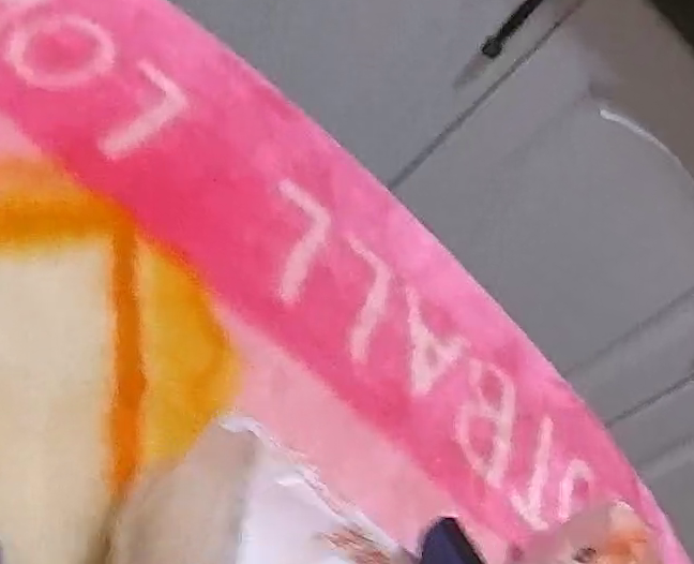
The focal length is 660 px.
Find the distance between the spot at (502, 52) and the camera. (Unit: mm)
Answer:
648
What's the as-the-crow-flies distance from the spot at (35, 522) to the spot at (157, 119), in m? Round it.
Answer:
0.14
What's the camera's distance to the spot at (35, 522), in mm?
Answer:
112
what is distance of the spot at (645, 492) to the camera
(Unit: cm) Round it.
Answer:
29
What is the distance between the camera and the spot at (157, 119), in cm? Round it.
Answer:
21
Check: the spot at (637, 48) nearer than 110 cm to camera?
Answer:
Yes.
